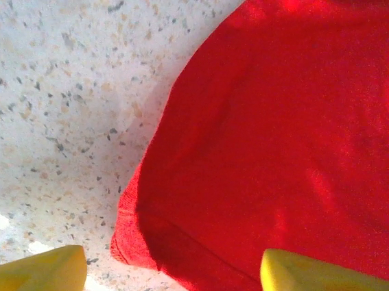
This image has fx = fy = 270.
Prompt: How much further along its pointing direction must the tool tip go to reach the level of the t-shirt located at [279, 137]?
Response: 2.9 inches.

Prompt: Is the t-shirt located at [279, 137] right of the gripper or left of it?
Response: Right.

